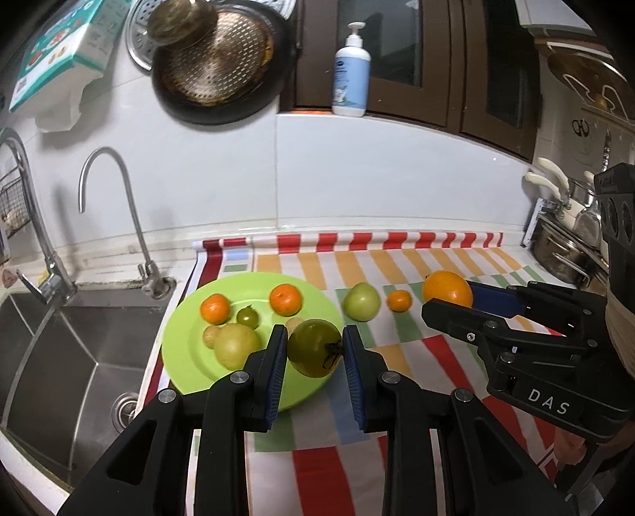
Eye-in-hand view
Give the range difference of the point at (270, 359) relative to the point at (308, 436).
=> Approx. -9.6 centimetres
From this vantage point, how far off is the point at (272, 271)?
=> Approx. 40.2 centimetres
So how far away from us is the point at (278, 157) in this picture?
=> Approx. 36.7 centimetres
